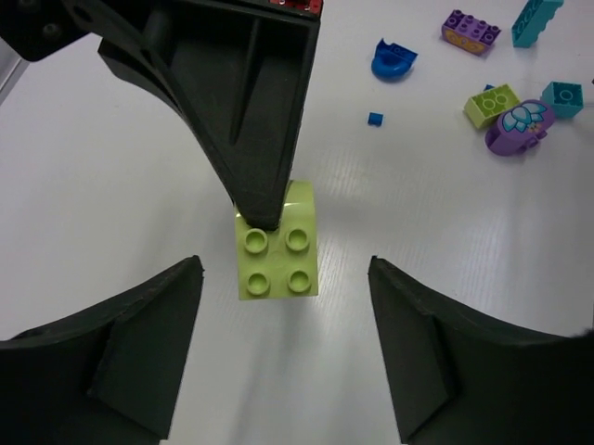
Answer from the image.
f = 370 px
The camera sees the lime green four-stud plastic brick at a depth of 14 centimetres.
